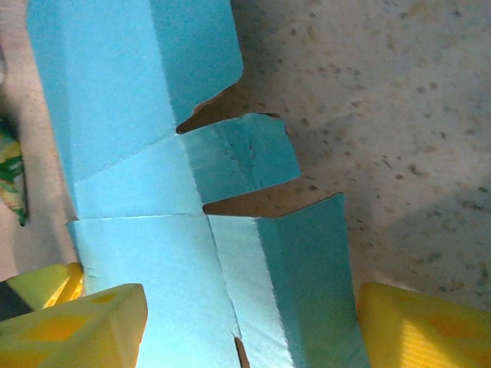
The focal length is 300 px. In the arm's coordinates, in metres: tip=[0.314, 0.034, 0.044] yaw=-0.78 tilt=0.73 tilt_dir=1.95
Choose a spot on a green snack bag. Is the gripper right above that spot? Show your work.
Green snack bag: at (11, 157)
Going straight down, the gripper lands at: (251, 298)
Offset right in the picture: about -0.381 m
Offset up in the picture: about 0.024 m
Picture right, in the arm's axes = (cos(yaw), sin(yaw)) = (cos(-0.78), sin(-0.78)) = (0.711, -0.703)
Picture up, in the arm's axes = (-sin(yaw), cos(yaw)) = (0.703, 0.711)
Move = offset right * picture right + offset up * picture up = -0.381 * (0.711, -0.703) + 0.024 * (0.703, 0.711) = (-0.254, 0.285) m
New position = tip + move = (0.314, 0.034) + (-0.254, 0.285) = (0.060, 0.319) m
Length of the move = sqrt((-0.254)^2 + 0.285^2) = 0.382 m
Lined up (within 0.02 m)? 0.382 >= 0.02, so no
